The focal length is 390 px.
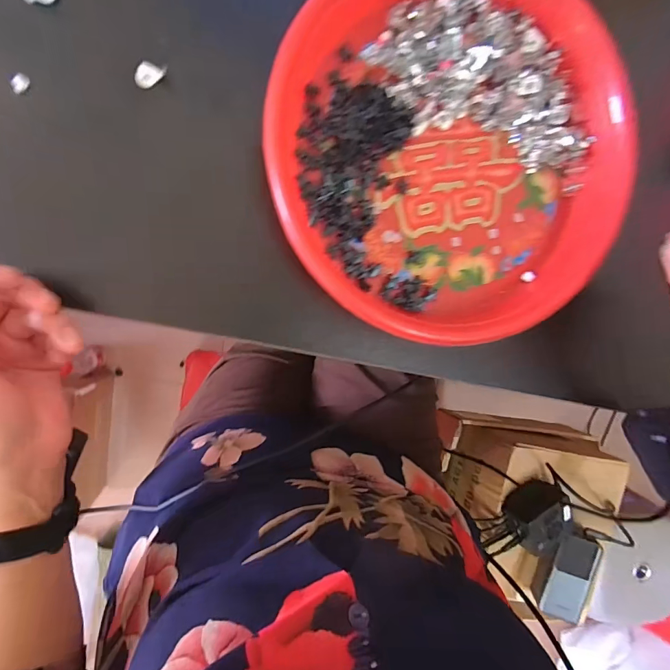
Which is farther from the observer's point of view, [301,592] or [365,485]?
[365,485]

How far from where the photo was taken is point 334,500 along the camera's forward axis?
0.298 m

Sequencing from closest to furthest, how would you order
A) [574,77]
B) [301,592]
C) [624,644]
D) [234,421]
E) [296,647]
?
[296,647] → [301,592] → [574,77] → [234,421] → [624,644]

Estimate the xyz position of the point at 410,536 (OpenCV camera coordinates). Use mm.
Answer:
(54, 150, 292)

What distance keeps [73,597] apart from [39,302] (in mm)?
228

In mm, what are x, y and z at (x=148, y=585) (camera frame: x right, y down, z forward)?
(-143, 190, 276)

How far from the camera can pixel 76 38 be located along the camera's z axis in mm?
256

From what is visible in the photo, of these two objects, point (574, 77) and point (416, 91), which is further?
point (574, 77)

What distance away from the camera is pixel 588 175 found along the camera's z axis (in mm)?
302

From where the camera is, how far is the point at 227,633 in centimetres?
20.7

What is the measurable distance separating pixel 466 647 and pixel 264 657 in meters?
0.128

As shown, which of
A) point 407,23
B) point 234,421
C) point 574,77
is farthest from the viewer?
point 234,421

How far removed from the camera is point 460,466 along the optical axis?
0.694 meters

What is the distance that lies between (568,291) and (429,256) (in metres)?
0.096

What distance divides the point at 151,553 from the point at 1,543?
10.4cm

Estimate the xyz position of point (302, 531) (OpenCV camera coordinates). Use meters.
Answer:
(-0.024, 0.137, 0.265)

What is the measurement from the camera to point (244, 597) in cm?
22.8

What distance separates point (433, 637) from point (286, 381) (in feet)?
0.892

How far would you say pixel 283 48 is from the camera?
225 millimetres

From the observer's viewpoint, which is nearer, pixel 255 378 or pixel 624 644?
pixel 255 378

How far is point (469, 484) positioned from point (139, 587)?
0.535 meters

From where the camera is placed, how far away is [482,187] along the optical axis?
0.943 ft

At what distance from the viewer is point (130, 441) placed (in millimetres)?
944
